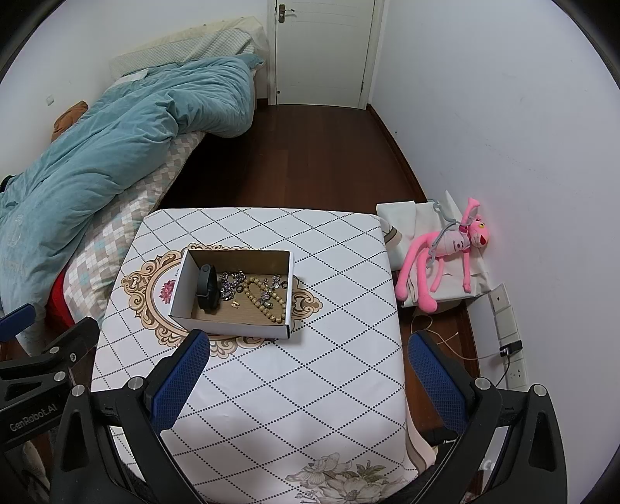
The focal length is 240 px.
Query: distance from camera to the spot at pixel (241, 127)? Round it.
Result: 111 cm
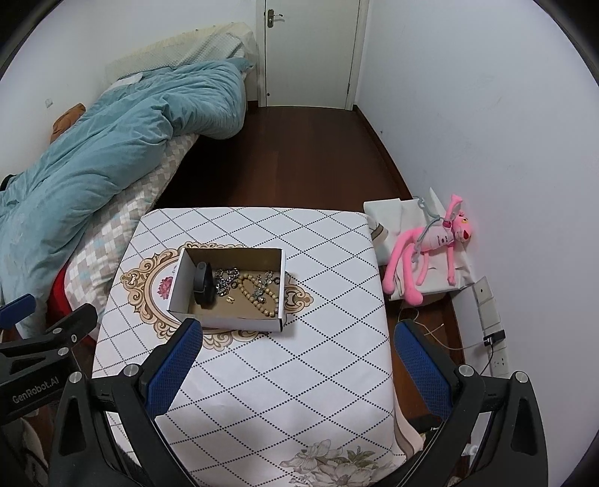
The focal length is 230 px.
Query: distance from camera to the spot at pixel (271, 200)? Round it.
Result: 119 cm
